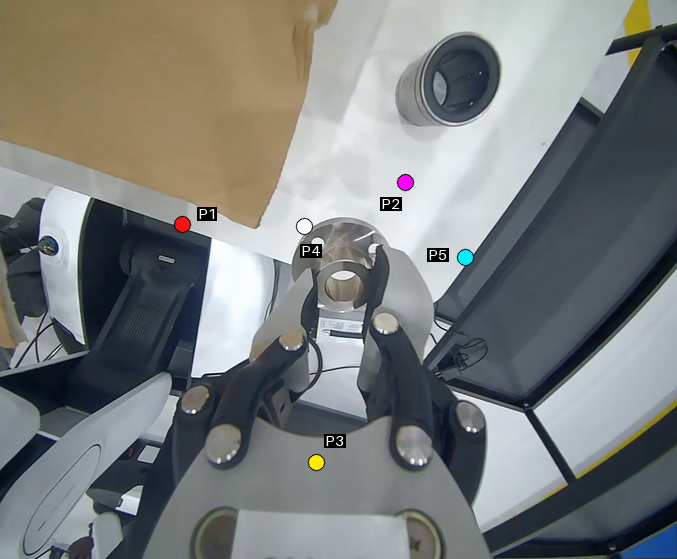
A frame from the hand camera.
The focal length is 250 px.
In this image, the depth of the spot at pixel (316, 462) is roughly 55 mm.
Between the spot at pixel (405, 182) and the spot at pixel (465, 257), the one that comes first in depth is the spot at pixel (405, 182).
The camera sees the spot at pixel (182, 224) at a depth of 275 mm.
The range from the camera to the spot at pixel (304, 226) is 274 mm.
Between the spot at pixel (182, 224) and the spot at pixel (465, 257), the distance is 321 mm.
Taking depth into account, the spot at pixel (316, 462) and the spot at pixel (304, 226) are 238 mm apart.
